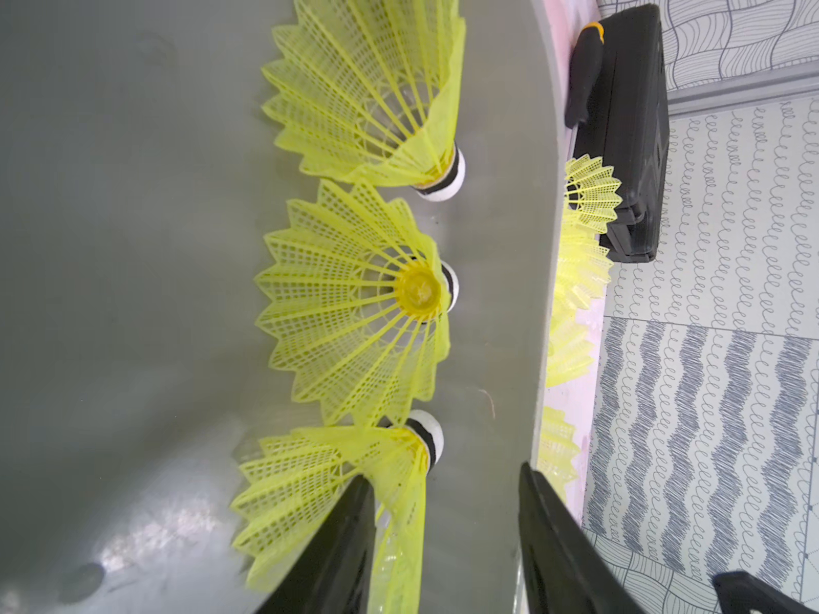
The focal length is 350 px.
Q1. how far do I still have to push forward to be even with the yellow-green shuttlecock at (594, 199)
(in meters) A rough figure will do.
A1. The along-axis distance from the fingertips to the yellow-green shuttlecock at (594, 199) works out to 0.20 meters.

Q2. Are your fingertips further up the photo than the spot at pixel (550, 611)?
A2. Yes.

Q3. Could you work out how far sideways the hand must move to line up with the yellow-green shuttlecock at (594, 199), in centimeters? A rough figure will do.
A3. The off-center distance of the yellow-green shuttlecock at (594, 199) from the gripper centerline is 11 centimeters to the right.

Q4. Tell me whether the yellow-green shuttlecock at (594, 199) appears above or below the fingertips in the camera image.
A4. The yellow-green shuttlecock at (594, 199) appears above the fingertips in the camera image.

